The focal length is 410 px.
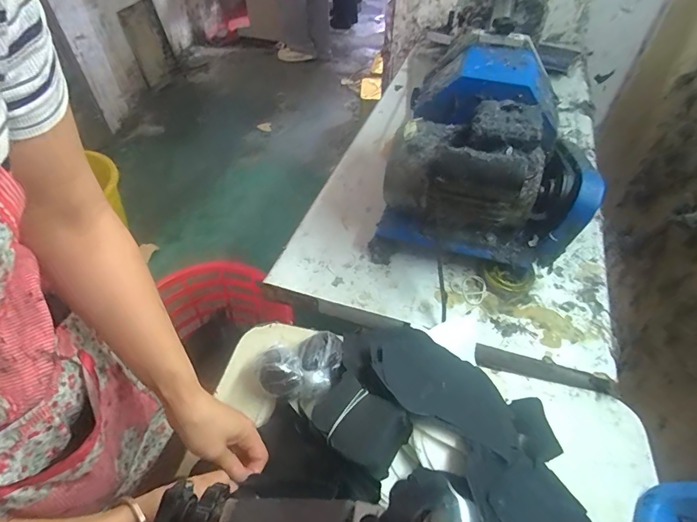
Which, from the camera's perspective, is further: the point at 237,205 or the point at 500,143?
the point at 237,205

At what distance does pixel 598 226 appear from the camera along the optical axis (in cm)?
70.4

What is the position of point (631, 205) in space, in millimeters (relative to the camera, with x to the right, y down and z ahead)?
(737, -144, 1066)

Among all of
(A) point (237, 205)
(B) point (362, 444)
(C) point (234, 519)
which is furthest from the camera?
(A) point (237, 205)

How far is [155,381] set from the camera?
1.319ft

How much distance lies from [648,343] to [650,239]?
258mm

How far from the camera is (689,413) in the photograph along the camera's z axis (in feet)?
2.465

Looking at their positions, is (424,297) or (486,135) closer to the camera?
(486,135)

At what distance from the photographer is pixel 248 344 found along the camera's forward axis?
58.0 centimetres

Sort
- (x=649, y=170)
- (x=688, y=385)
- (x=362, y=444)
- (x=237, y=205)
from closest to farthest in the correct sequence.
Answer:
(x=362, y=444) → (x=688, y=385) → (x=649, y=170) → (x=237, y=205)

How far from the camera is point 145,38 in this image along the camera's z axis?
2314mm

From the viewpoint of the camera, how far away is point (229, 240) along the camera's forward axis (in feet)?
5.796

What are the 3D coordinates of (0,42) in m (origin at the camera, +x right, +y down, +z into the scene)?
(-0.197, -0.124, 0.232)

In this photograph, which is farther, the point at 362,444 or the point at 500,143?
the point at 500,143

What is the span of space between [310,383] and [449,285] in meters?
0.270

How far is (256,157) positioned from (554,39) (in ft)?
4.489

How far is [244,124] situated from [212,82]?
40.0 centimetres

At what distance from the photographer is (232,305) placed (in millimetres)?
1317

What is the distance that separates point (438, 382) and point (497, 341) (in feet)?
0.445

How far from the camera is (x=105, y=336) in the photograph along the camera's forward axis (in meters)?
0.400

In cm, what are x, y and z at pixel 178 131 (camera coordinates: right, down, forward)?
(-92.1, -70.2, 222.2)

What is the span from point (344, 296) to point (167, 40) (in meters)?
2.443

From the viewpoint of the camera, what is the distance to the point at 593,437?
1.636ft
